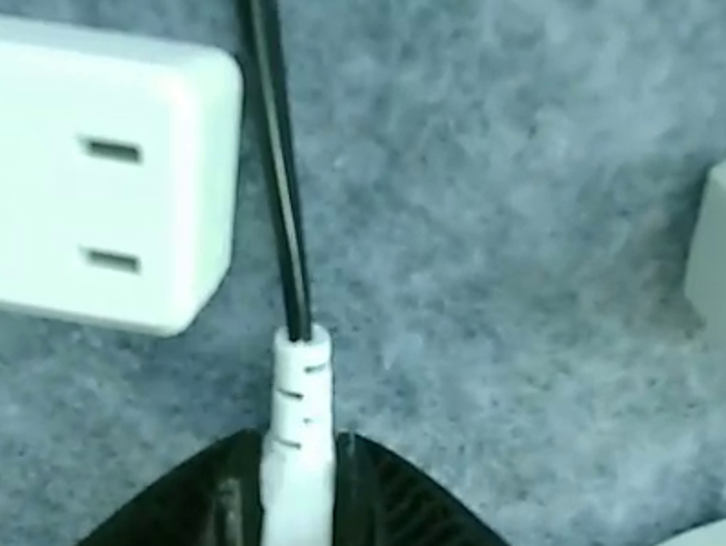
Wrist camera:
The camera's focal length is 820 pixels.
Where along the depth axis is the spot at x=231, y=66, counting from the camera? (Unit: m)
About 0.099 m.
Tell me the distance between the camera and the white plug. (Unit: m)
About 0.110 m.
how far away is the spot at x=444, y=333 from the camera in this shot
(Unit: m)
0.119 m or so.
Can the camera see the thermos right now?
no
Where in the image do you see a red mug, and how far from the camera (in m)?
I don't see a red mug.
